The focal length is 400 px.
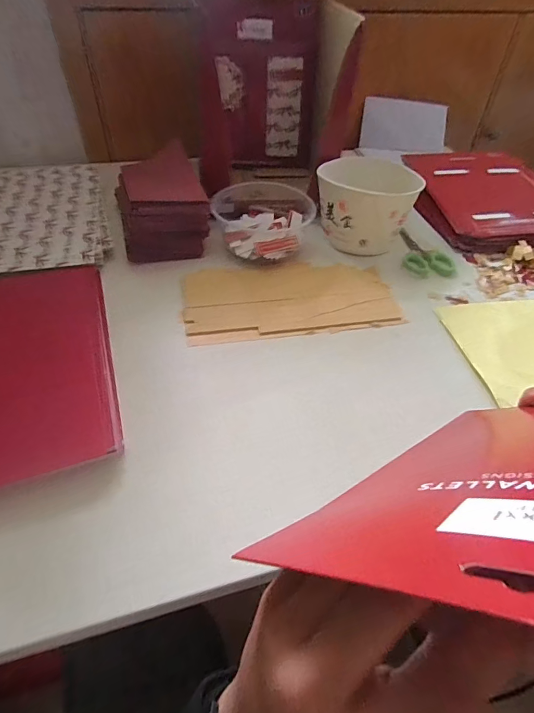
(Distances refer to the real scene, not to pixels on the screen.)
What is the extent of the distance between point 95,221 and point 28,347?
0.747 feet

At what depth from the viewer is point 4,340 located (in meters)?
0.41

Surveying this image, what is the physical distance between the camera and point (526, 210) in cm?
67.9

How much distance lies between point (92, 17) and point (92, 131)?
156 millimetres

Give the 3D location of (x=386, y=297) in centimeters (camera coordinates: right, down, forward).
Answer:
(14.9, -7.4, 50.4)

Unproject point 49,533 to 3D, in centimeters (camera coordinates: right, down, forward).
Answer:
(-16.2, 13.1, 30.0)

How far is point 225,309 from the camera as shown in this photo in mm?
478

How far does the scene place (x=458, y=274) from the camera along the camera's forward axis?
0.55m

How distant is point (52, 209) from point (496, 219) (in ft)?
2.09

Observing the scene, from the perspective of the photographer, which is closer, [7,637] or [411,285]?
[7,637]

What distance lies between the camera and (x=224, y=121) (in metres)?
0.75

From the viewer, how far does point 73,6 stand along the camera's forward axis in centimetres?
60.0

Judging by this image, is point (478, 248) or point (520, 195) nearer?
point (478, 248)

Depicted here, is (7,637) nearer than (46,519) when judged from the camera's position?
Yes

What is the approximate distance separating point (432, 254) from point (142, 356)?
414mm

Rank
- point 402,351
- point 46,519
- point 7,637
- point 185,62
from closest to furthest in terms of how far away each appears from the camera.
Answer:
point 7,637 < point 46,519 < point 402,351 < point 185,62

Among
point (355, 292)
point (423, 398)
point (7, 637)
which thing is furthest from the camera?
point (355, 292)

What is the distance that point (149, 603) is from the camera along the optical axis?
27.6 cm

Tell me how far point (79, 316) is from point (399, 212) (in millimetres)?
417

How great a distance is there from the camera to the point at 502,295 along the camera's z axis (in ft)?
1.73

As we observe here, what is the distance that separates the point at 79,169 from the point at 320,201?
400mm

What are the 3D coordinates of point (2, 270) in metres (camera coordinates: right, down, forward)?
(-0.306, -0.100, 0.467)

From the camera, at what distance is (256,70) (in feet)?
2.27
